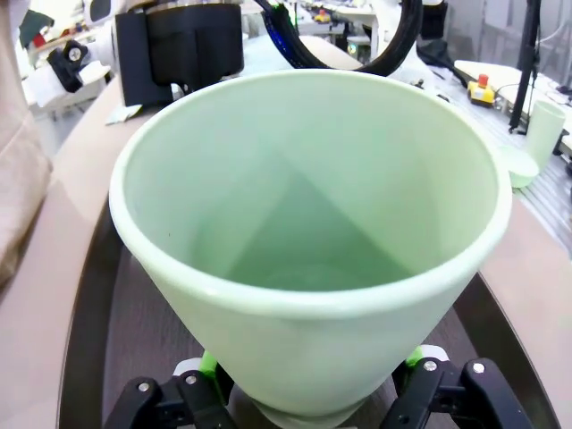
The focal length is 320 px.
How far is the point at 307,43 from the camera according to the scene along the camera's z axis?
0.827m

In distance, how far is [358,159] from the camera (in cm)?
11.5

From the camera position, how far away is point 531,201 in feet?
1.710

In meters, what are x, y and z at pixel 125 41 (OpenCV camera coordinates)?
(-0.098, -0.110, 0.163)

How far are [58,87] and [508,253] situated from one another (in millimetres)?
386

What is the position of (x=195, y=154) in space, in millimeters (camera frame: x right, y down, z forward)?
(-29, -21, 101)

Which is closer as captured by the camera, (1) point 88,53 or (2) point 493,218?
(2) point 493,218

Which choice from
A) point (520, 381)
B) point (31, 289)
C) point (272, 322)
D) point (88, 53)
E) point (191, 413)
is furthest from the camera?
point (31, 289)

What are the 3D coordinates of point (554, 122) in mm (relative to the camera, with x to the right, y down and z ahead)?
(567, -203, 493)

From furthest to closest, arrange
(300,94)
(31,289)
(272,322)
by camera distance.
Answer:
(31,289)
(300,94)
(272,322)

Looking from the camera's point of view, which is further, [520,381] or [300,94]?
[520,381]

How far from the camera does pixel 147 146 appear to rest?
0.271 ft

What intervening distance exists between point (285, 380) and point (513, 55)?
393.5 centimetres

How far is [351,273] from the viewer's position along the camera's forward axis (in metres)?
0.143

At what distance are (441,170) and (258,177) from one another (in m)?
0.065

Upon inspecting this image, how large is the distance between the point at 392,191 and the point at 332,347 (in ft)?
0.241

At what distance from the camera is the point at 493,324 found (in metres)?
0.174

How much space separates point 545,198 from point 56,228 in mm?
831

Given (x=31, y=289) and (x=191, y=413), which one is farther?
(x=31, y=289)

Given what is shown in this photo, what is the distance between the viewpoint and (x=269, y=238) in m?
0.137

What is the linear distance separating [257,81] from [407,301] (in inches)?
3.42

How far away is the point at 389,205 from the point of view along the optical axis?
0.381 ft

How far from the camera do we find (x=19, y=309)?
0.710 ft
